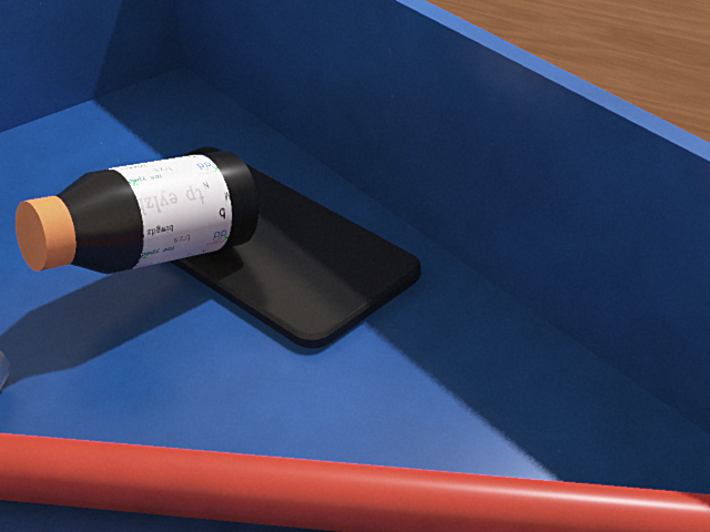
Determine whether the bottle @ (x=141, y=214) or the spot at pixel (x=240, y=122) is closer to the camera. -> bottle @ (x=141, y=214)
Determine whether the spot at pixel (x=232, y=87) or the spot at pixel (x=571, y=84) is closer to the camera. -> spot at pixel (x=571, y=84)
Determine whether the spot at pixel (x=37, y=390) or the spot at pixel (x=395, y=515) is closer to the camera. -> spot at pixel (x=395, y=515)
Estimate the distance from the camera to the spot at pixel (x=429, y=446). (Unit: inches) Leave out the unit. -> 17.5
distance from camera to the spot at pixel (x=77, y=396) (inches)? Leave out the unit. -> 18.6
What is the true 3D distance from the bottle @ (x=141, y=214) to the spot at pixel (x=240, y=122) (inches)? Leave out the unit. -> 7.1
